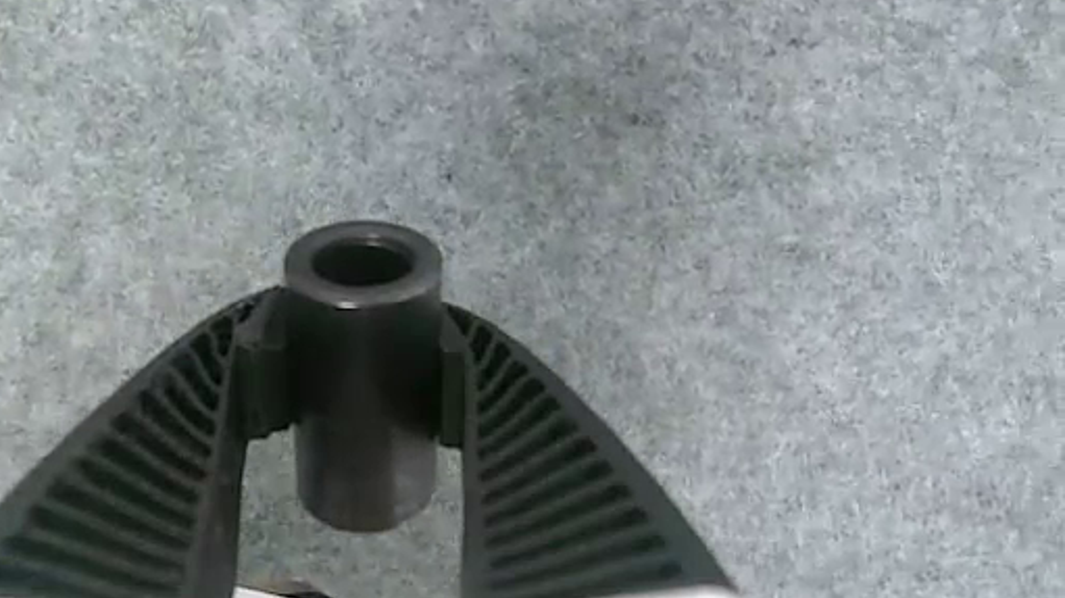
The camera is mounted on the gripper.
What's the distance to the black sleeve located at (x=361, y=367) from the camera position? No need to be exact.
12 cm
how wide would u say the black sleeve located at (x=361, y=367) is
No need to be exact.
2 cm
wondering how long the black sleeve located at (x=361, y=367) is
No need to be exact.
4 cm
